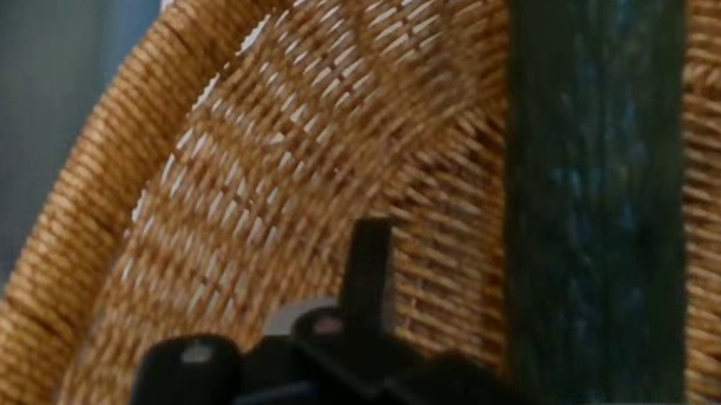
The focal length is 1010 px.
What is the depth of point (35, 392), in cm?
22.8
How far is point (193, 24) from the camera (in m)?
0.247
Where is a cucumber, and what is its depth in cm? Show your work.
Pixel: (601, 91)
Endpoints: (510, 59), (682, 61)
Span in pixels = √((682 − 510)² + (61 − 59)²) = 172 px
True span ≈ 3.7 cm
Depth = focal length × true span / span in pixels = 1010 × 3.7 / 172 = 21.7 cm
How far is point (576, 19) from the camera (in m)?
0.213
